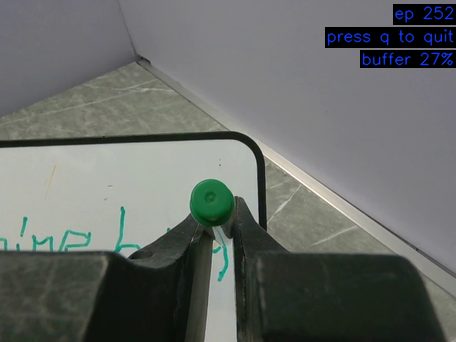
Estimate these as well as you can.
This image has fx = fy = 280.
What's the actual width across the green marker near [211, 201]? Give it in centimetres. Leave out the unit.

1.5

